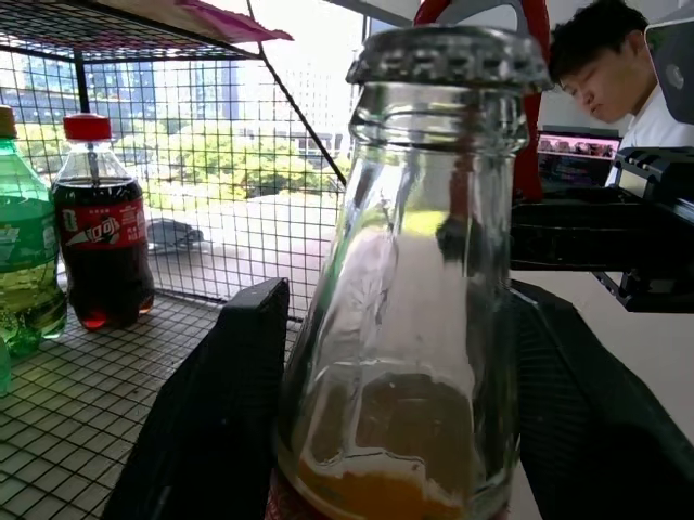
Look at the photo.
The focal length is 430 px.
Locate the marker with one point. I can't find the marker in this picture.
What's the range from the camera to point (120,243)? Maybe 31 cm.
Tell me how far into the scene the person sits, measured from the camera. Approximately 88 cm.
